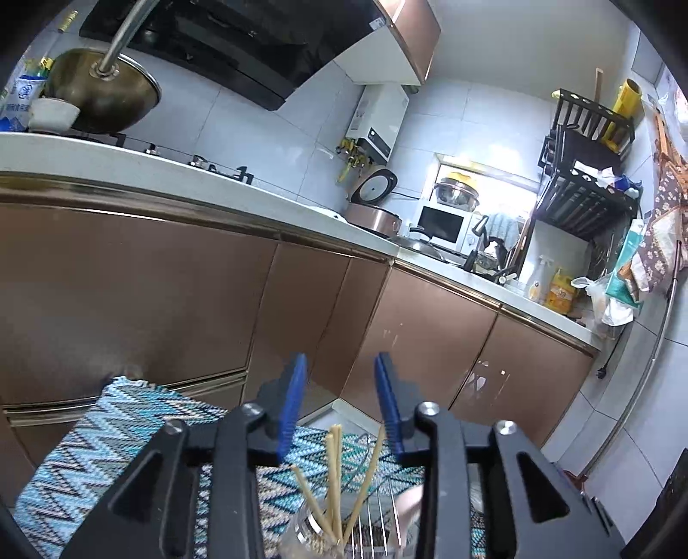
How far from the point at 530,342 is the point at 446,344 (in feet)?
1.066

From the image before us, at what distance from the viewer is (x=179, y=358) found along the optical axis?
0.409 meters

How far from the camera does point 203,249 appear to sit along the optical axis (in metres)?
0.378

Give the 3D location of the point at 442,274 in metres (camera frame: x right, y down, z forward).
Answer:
(0.373, -0.058, 0.915)

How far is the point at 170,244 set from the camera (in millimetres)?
327

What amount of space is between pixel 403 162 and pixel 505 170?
0.667 m

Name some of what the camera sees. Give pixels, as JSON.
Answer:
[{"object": "chopsticks", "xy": [333, 477]}]

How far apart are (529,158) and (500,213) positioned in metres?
0.585

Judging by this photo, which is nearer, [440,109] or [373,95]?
[373,95]

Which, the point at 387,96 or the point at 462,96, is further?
the point at 462,96

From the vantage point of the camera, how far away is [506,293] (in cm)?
78.9

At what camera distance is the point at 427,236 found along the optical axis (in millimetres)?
1085

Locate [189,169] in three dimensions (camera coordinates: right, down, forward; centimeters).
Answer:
(-20.9, -16.7, 29.6)

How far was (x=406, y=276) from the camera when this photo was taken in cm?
99.0

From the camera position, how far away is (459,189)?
135.3 cm

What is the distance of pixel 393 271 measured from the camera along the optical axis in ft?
3.336

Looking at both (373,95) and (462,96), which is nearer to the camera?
(373,95)

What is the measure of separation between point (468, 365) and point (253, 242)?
2.711ft
